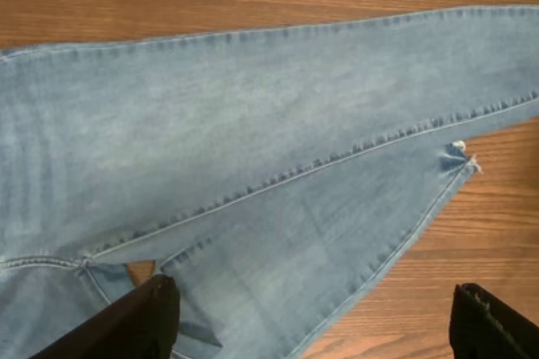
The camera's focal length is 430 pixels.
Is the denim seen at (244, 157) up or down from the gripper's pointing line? down
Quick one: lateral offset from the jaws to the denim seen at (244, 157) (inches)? 3.2 left
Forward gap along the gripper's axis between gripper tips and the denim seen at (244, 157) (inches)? 13.6
